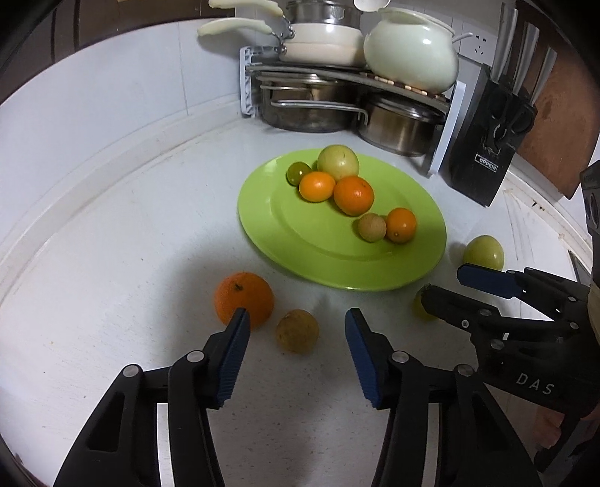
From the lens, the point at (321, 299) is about 18 cm away.
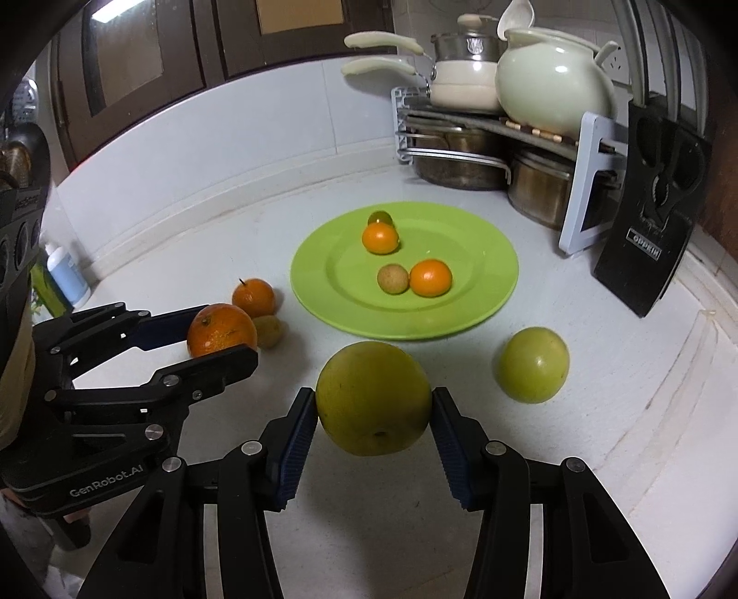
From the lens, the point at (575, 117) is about 18 cm away.
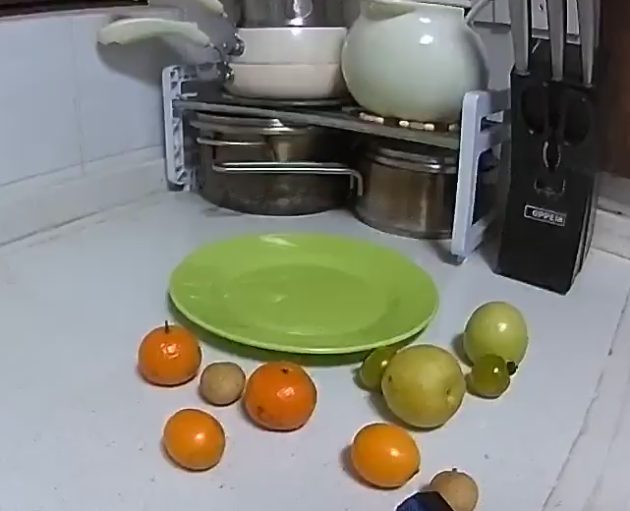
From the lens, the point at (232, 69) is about 70 cm away.
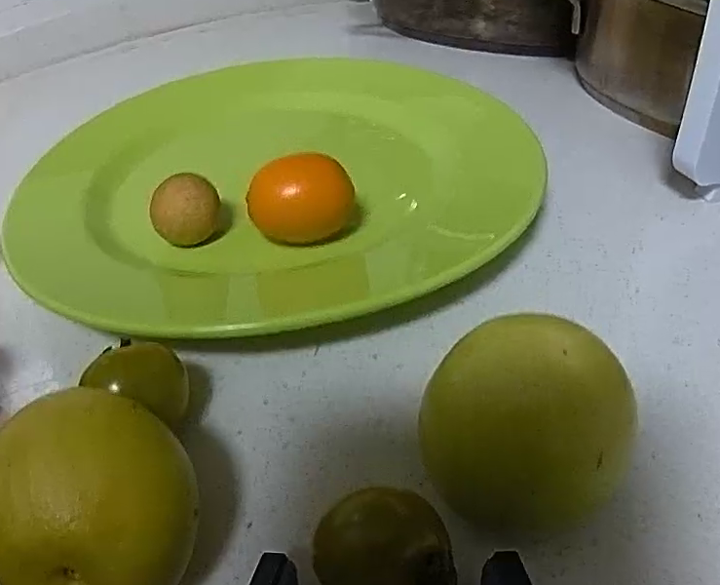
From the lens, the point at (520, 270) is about 20 cm away.
